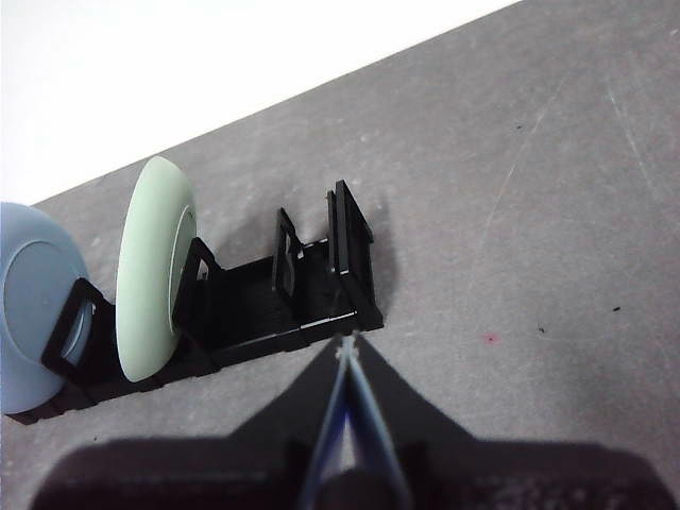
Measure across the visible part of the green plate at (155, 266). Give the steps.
Physical size ~ 18.2 cm
Edge pixels: (134, 381), (171, 162)
Apparent size = sqrt((171 - 134)**2 + (381 - 162)**2) = 222 px
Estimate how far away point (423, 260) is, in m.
0.447
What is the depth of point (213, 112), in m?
0.805
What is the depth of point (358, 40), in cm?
73.6
